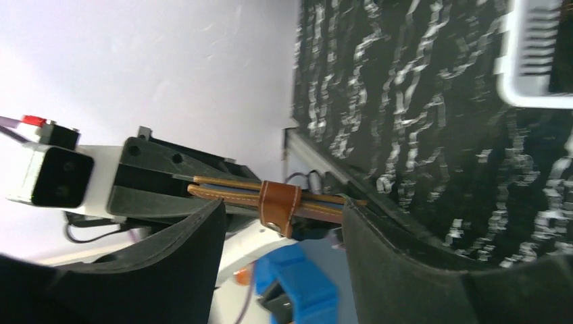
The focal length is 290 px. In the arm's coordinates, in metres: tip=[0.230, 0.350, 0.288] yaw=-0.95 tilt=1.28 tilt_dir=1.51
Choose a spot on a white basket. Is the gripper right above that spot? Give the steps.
White basket: pixel (532, 18)
Going straight down, the gripper lands: right of the picture
Offset right in the picture ~ -0.036 m
Offset up in the picture ~ 0.117 m
Picture right, in the arm's axes = (cos(yaw), sin(yaw)) = (cos(-0.95), sin(-0.95)) = (0.582, -0.813)
Picture up, in the arm's axes = (-sin(yaw), cos(yaw)) = (0.813, 0.582)
Move = offset right * picture right + offset up * picture up = -0.036 * (0.582, -0.813) + 0.117 * (0.813, 0.582) = (0.074, 0.097) m
Target = tip + move = (0.230, 0.350) + (0.074, 0.097) = (0.304, 0.447) m
Length of the move = sqrt(0.074**2 + 0.097**2) = 0.122 m
Lined up (within 0.02 m)? 0.122 >= 0.02, so no
